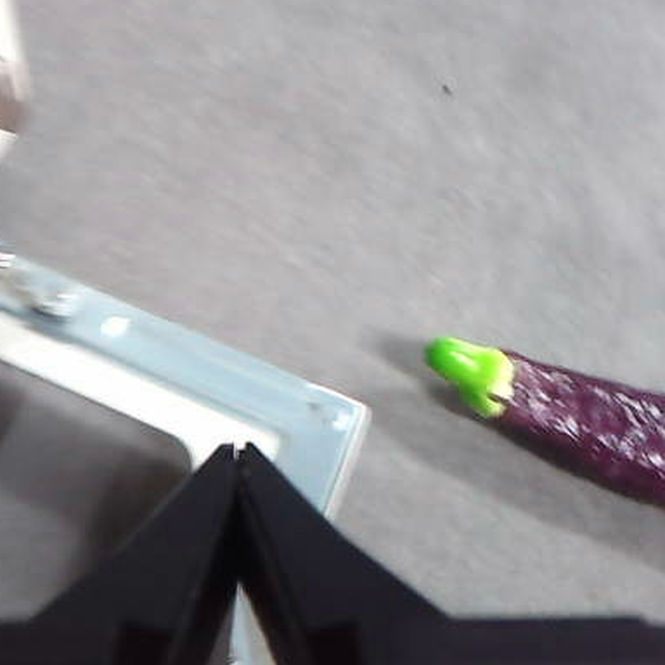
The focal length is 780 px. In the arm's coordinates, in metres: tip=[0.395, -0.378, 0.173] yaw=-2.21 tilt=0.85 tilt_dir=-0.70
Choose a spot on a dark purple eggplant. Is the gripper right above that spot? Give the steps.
Dark purple eggplant: at (657, 437)
Where the gripper would land: (209, 621)
Gap right in the image ≈ 0.155 m
Gap up in the image ≈ 0.057 m
Image right, in the arm's axes = (cos(yaw), sin(yaw)) = (cos(-2.21), sin(-2.21)) = (-0.597, -0.803)
Image up, in the arm's axes = (-sin(yaw), cos(yaw)) = (0.803, -0.597)
Move = gap right × image right + gap up × image up = 0.155 × (-0.597, -0.803) + 0.057 × (0.803, -0.597) = (-0.047, -0.158) m
Goal = tip + move = (0.395, -0.378) + (-0.047, -0.158) = (0.348, -0.536) m
Distance to move = √((-0.047)² + (-0.158)²) = 0.165 m
Lined up (within 0.02 m)? 0.165 ≥ 0.02, so no
